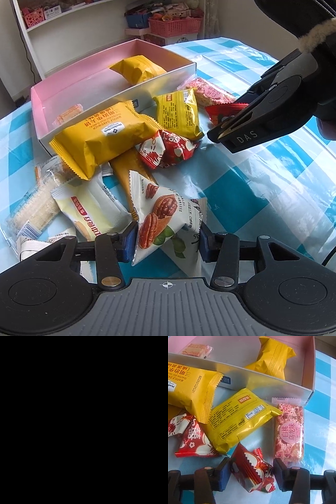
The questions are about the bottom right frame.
(1) Estimate, in the real 3D scene, the distance from the pink-lined box at pixel (311, 355) to the pink bar at pixel (287, 429). (in meters) Just the number.
Solution: 0.161
(2) What distance is there between the flat yellow packet at pixel (238, 416) and the small orange biscuit pack at pixel (195, 350)? (in meters) Just the number.
Solution: 0.154
(3) Using depth, how far is the red candy packet at pixel (250, 475) from the large yellow waffle packet at pixel (176, 387)? (in meters) Just the number.
Solution: 0.122
